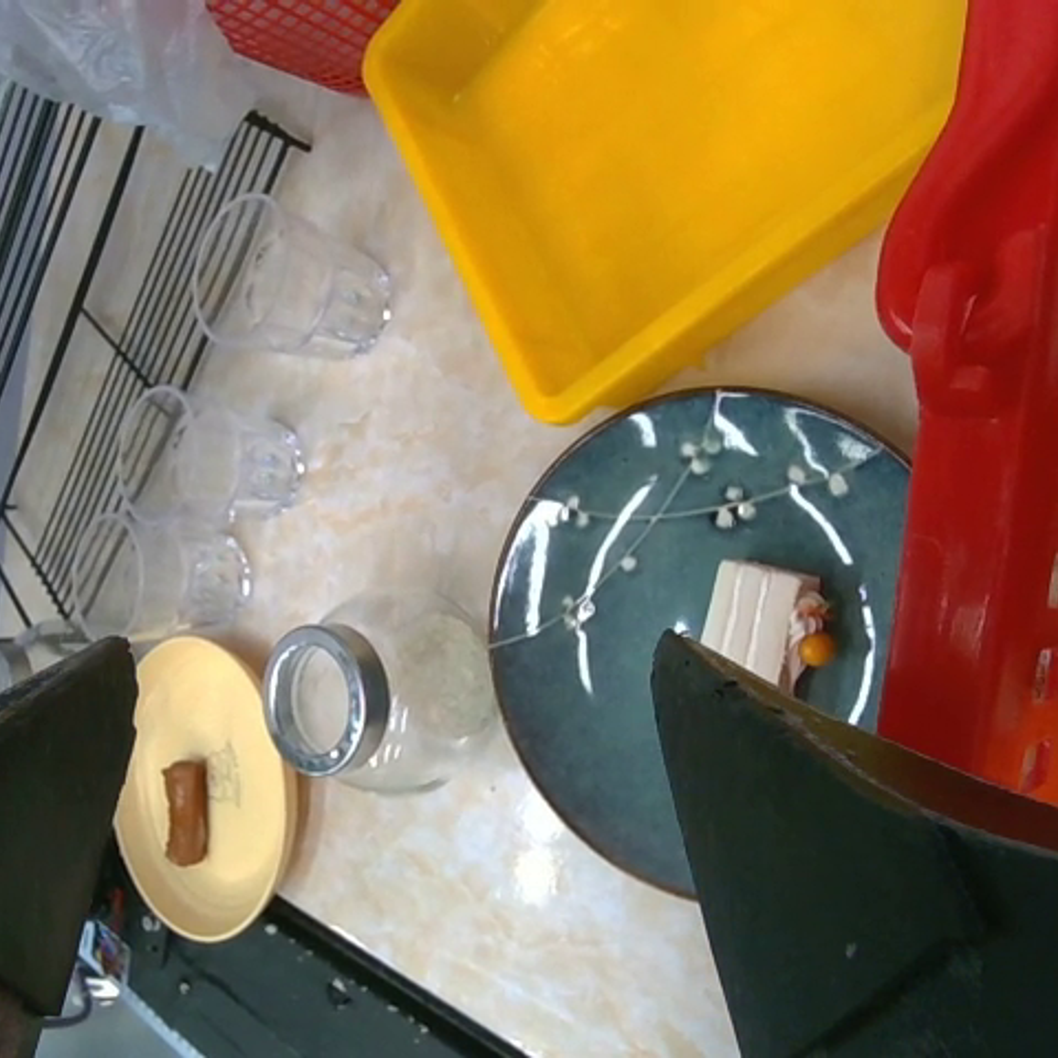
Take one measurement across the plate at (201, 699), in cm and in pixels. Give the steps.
Real span: about 19.1 cm
Opposite edges: (187, 936), (231, 655)
Span in the image = sqrt((231 - 187)^2 + (936 - 655)^2) = 284 px
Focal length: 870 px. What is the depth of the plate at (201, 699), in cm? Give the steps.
Distance from the camera = focal length * real span / span in the image = 870 * 19.1 / 284 = 58.5 cm
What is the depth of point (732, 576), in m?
0.340
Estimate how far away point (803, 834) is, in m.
0.093
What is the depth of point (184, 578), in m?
0.618
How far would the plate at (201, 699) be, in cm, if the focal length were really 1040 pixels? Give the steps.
Distance from the camera = focal length * real span / span in the image = 1040 * 19.1 / 284 = 69.9 cm
